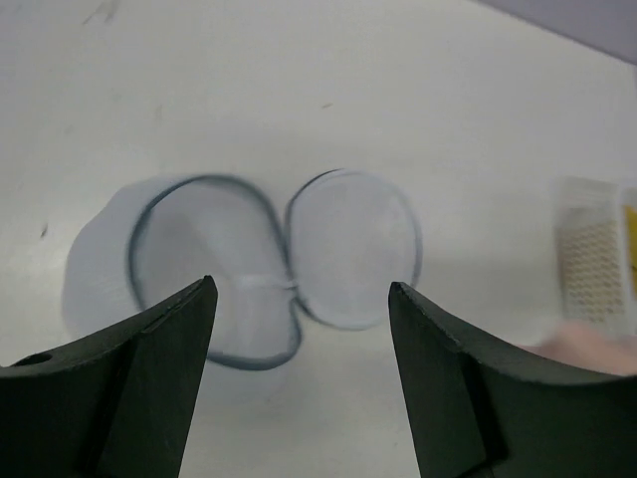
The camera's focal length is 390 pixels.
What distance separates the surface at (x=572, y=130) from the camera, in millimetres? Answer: 600 millimetres
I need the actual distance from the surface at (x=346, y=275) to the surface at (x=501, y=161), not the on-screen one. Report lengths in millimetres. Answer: 287 millimetres
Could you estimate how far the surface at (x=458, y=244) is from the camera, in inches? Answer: 18.8 inches
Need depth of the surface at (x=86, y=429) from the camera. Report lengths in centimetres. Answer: 6.8 centimetres
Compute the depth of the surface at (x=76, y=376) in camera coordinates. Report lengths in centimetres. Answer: 6.5 centimetres
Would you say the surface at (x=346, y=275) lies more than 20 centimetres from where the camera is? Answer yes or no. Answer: yes
